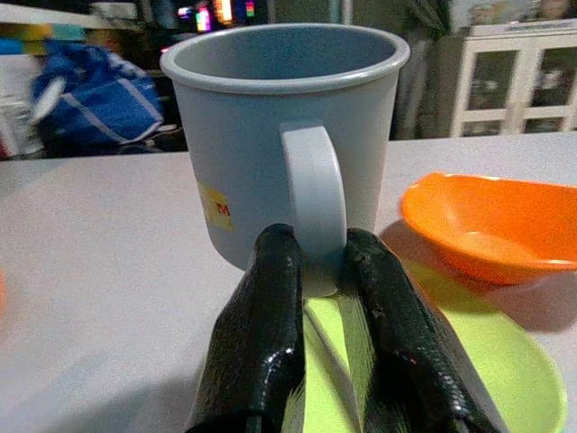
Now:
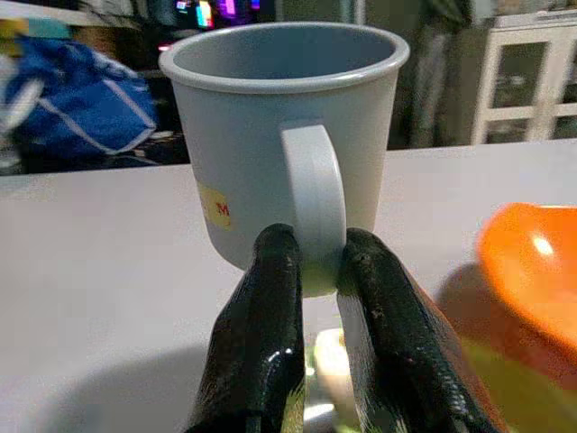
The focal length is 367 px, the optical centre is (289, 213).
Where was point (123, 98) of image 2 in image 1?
[135, 95]
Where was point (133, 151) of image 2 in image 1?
[144, 141]
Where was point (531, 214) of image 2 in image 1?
[448, 181]
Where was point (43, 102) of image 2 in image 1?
[66, 97]
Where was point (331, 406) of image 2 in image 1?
hidden
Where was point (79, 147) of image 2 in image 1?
[96, 137]
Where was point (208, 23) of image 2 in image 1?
[207, 27]
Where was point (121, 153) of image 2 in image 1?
[132, 143]
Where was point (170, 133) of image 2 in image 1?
[175, 126]
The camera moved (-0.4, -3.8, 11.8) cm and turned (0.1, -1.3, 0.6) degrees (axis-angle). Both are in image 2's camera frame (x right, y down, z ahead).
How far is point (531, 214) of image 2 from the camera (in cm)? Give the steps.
In image 1: (448, 181)
Lens distortion: small
With the camera's turn undone = (448, 181) rotated by (-0.1, 1.3, -0.6) degrees = (458, 180)
Parallax in x = 458 - 531 = -73 px
Pixels from centre = 458 - 289 = 169 px
Depth = (focal length · move right - pixels from centre · move ahead) / parallax = (367 · (-0.4) - 169 · 11.8) / (-73) = (-146.8 - 1994.2) / (-73) = -2141 / (-73) = 29.3 cm
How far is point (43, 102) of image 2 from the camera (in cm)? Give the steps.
In image 1: (66, 97)
Lens distortion: small
With the camera's turn undone = (66, 97) rotated by (-0.1, 1.3, -0.6) degrees = (76, 102)
Parallax in x = 76 - 43 = 33 px
Pixels from centre = 76 - 289 = -213 px
Depth = (focal length · move right - pixels from centre · move ahead) / parallax = (367 · (-0.4) - (-213) · 11.8) / 33 = (-146.8 - (-2513.4)) / 33 = 2366.6 / 33 = 71.7 cm
